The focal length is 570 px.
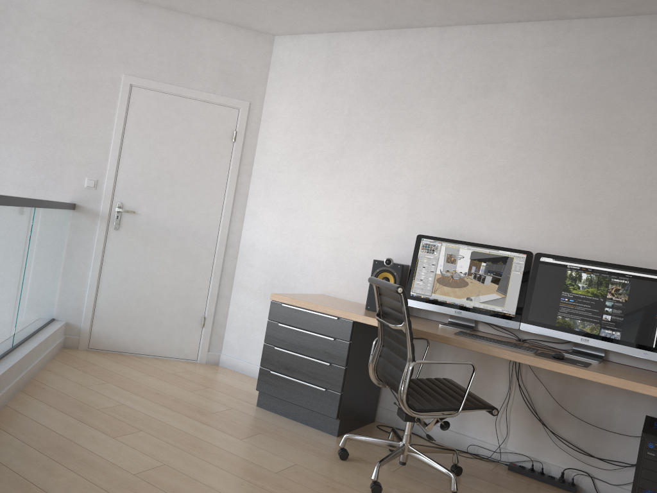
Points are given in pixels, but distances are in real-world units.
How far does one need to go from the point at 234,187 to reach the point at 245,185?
89 mm

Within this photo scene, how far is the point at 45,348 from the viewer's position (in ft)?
12.4

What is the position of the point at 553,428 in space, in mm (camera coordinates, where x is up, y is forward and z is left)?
(-1051, 3288, -1299)

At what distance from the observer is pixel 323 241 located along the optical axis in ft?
13.8

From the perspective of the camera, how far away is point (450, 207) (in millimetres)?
3714

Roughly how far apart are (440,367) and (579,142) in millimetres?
1609

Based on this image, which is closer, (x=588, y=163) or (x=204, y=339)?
(x=588, y=163)

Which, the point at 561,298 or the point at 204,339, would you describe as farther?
the point at 204,339

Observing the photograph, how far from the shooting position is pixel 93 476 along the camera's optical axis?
7.87 feet

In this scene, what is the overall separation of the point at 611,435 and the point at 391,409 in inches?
52.2

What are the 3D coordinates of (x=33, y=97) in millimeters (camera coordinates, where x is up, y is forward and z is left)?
(1099, 4211, 2187)

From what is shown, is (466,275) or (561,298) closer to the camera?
(561,298)

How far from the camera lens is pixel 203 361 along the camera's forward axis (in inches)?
180

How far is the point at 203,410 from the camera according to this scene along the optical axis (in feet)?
11.3

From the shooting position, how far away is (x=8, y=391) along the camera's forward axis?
9.92 feet

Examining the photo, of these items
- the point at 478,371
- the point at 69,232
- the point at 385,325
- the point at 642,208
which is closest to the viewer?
the point at 385,325

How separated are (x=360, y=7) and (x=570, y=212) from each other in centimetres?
188

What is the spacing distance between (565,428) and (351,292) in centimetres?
160

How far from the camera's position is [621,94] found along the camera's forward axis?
10.6ft

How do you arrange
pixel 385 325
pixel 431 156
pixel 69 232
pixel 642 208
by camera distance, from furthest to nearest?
1. pixel 69 232
2. pixel 431 156
3. pixel 642 208
4. pixel 385 325

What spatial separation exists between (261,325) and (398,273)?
1.36 metres

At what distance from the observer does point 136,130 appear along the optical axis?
4386 mm

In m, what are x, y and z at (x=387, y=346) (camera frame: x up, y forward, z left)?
(-0.54, 3.07, -0.32)
